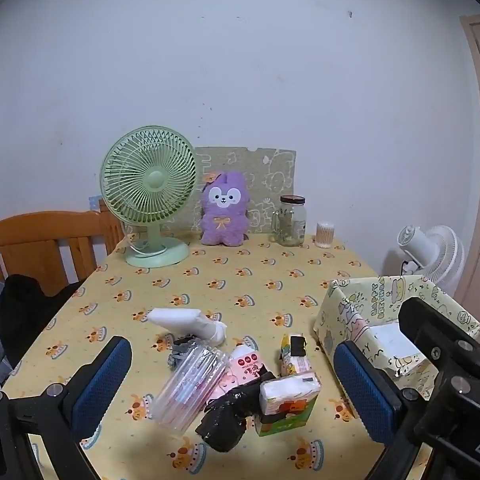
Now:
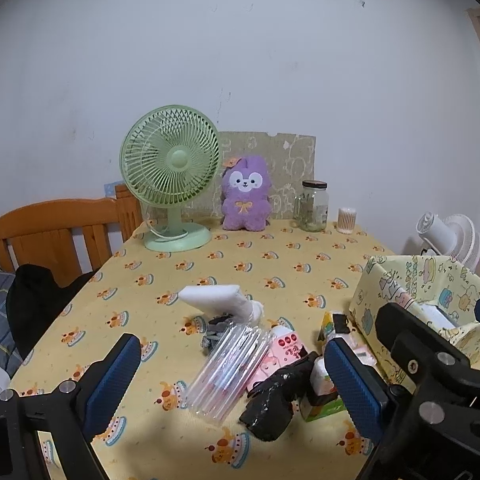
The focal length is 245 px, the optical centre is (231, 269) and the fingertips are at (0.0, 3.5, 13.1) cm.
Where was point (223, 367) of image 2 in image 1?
[183, 384]
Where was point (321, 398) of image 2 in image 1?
[268, 417]
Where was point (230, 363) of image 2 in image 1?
[189, 381]
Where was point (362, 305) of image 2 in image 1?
[324, 326]
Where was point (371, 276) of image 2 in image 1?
[331, 300]
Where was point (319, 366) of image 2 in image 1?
[264, 389]
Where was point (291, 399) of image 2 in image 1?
[245, 415]
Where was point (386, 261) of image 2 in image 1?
[349, 284]
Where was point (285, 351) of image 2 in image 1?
[244, 370]
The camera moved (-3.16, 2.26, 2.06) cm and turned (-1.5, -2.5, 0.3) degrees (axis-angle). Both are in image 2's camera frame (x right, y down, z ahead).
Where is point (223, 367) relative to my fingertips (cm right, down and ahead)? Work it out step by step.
In image 1: (183, 384)
Lens distortion: too large to triangulate
Depth by eye ≈ 21.6 cm
Right of the camera ≈ -0.7 cm
Down from the camera ≈ 9.2 cm
Offset = (right, down, depth) − fingertips = (-0.7, 9.2, 21.6) − (0.0, 3.5, 13.1) = (-0.7, 5.7, 8.5) cm
Between the fingers? no
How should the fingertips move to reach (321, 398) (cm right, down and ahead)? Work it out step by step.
In image 1: (268, 417)
Lens distortion: too large to triangulate
Depth by eye ≈ 17.3 cm
Right of the camera ≈ 7.5 cm
Down from the camera ≈ 10.7 cm
Offset = (right, down, depth) − fingertips = (7.5, 10.7, 17.3) − (0.0, 3.5, 13.1) = (7.5, 7.2, 4.2) cm
Between the fingers? no
